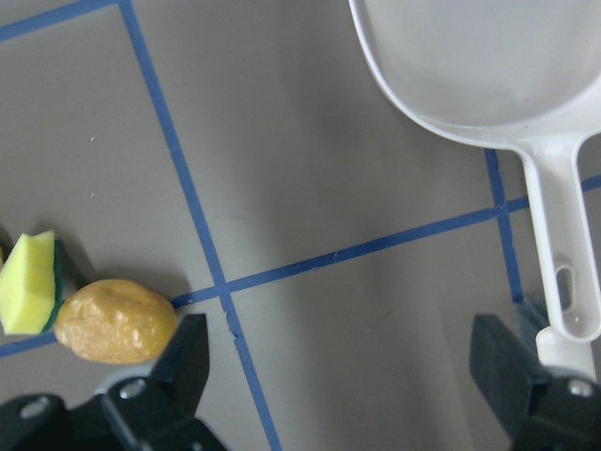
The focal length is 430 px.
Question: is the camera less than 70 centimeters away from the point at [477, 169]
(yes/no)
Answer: yes

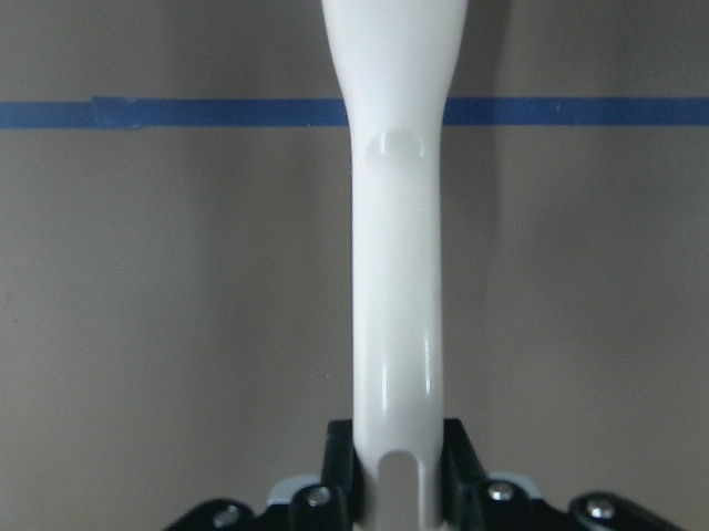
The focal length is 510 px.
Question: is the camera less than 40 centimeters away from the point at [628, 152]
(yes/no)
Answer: yes

